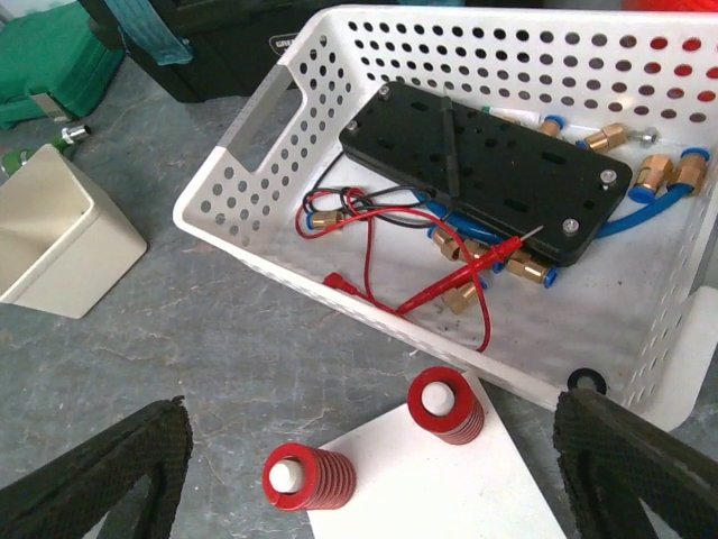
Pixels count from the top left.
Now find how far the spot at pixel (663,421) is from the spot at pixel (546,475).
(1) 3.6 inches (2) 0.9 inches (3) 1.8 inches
(1) 3.6 inches
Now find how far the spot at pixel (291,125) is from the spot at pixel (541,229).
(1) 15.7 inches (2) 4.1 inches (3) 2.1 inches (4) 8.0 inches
(4) 8.0 inches
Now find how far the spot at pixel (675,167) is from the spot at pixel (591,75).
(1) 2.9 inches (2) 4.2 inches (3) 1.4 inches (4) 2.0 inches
(1) 2.9 inches
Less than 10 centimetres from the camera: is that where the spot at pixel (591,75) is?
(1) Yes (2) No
(2) No
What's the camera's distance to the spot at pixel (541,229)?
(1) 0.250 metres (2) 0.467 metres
(1) 0.250 metres
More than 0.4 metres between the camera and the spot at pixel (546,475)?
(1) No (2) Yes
(1) No
